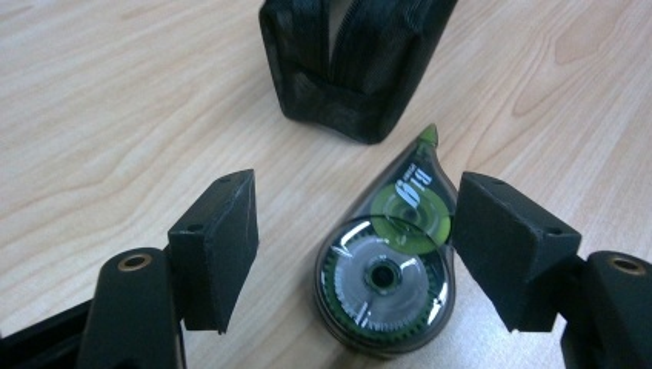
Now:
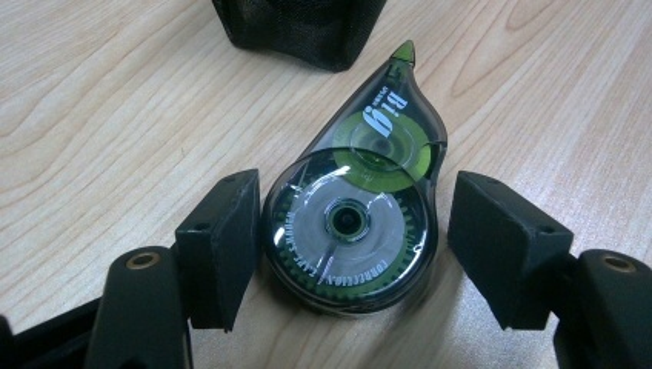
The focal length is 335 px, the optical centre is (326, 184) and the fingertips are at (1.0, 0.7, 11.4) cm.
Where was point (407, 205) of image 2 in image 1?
[430, 265]
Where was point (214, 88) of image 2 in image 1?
[269, 152]
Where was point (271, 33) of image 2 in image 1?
[320, 111]
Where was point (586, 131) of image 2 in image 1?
[579, 208]
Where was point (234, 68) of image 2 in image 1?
[285, 136]
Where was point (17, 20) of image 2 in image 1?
[108, 84]
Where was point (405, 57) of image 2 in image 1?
[429, 139]
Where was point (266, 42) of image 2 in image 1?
[313, 116]
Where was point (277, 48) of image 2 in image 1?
[322, 122]
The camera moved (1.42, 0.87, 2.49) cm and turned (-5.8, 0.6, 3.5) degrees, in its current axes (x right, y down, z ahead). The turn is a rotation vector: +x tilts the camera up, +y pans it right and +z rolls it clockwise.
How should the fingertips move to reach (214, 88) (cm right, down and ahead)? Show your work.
Same point in image 1: (269, 152)
Lens distortion: small
Without the rotation = (269, 152) rotated by (5.8, -0.6, -3.5) degrees = (262, 121)
Disparity in x = 262 - 214 = 48 px
Pixels from centre = 262 - 326 = -64 px
Depth = (focal length × move right - pixels from centre × move ahead) / disparity = (335 × 1.42 - (-64) × 2.49) / 48 = (475.7 - (-159.36)) / 48 = 635.06 / 48 = 13.2 cm
Right of the camera = (x - centre x) × depth / focal length = (214 - 326) × 13.2 / 335 = -4.4 cm
Down from the camera = (y - centre y) × depth / focal length = (88 - 184) × 13.2 / 335 = -3.8 cm
Offset = (right, down, depth) - fingertips = (-4.4, -3.8, 13.2) - (1.0, 0.7, 11.4) = (-5.4, -4.5, 1.8) cm
Is that point where the fingertips would close? no
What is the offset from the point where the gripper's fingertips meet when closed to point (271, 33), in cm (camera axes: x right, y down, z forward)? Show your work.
Same point in image 1: (320, 111)
Lens distortion: small
Without the rotation = (320, 111) rotated by (5.8, -0.6, -3.5) degrees = (311, 75)
Disparity in y = 75 - 33 = 42 px
Pixels from centre = 75 - 184 = -109 px
Depth = (focal length × move down - pixels from centre × move ahead) / disparity = (335 × 0.87 - (-109) × 2.49) / 42 = (291.45 - (-271.41)) / 42 = 562.86 / 42 = 13.4 cm
Right of the camera = (x - centre x) × depth / focal length = (271 - 326) × 13.4 / 335 = -2.2 cm
Down from the camera = (y - centre y) × depth / focal length = (33 - 184) × 13.4 / 335 = -6.0 cm
Offset = (right, down, depth) - fingertips = (-2.2, -6.0, 13.4) - (1.0, 0.7, 11.4) = (-3.2, -6.7, 2.0) cm
Is that point where the fingertips would close? no
